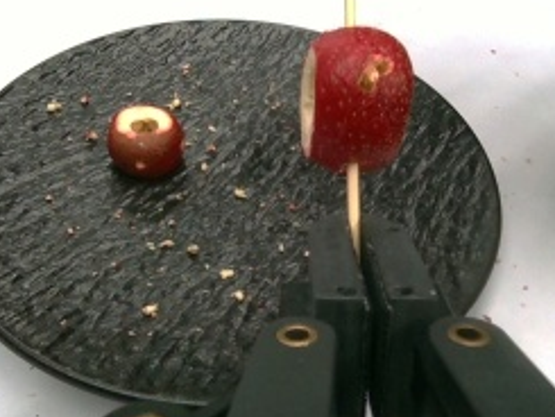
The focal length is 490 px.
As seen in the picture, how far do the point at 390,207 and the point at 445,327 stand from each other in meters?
0.129

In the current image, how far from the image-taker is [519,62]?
0.310m

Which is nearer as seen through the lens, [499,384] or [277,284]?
[499,384]

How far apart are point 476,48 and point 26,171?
0.274 metres

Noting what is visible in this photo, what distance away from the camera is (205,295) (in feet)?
0.535

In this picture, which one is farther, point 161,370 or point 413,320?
point 161,370

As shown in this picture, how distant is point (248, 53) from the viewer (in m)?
0.260

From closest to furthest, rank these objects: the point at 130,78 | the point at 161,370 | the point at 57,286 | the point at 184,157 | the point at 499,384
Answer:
the point at 499,384, the point at 161,370, the point at 57,286, the point at 184,157, the point at 130,78

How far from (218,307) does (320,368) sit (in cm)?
10.0

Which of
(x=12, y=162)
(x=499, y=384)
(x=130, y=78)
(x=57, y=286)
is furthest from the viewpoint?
(x=130, y=78)

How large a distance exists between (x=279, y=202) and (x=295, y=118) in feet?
0.179

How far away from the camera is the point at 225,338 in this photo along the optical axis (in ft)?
0.490

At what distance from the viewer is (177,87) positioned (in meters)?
0.242

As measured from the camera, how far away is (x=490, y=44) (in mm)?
322

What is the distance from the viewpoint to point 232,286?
167 mm

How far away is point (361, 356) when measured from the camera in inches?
3.03

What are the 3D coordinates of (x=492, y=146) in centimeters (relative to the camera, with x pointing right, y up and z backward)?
(11.1, 3.2, -24.9)

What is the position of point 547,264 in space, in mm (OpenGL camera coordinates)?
(112, -23, -197)

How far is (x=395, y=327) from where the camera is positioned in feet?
0.243

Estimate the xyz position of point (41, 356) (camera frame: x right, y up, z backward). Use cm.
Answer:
(-6.3, -4.0, -13.4)

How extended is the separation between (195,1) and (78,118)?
0.495 ft

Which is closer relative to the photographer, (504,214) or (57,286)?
(57,286)

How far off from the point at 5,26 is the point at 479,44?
28.9cm
